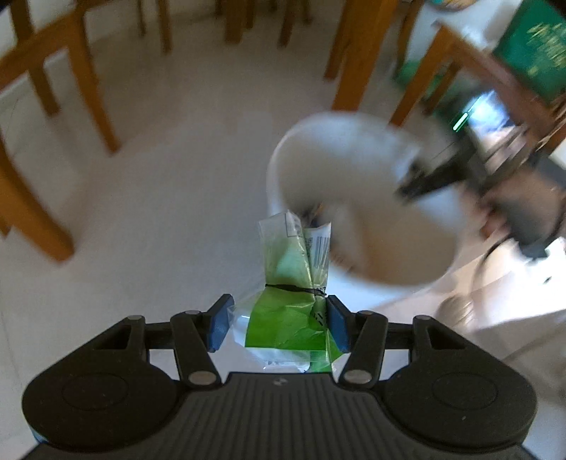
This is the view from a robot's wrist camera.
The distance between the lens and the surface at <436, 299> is 52.9 centimetres.
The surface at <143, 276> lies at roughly 49.2 centimetres from the camera.
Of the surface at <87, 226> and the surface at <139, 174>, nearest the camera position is the surface at <87, 226>.
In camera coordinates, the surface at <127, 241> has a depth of 52.4 centimetres.
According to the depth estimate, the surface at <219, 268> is 53.4 centimetres from the camera.
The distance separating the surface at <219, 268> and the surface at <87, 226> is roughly 35.5 centimetres.
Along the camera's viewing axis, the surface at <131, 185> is 60.6 centimetres out.
